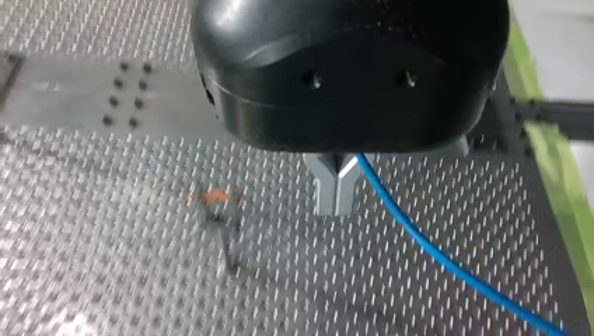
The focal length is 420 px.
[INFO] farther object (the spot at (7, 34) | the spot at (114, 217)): spot at (7, 34)
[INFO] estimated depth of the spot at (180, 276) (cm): 43
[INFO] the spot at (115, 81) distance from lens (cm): 55
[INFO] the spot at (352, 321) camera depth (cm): 43
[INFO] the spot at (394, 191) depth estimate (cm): 51
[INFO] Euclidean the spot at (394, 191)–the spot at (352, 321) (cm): 16
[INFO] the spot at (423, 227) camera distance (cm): 49
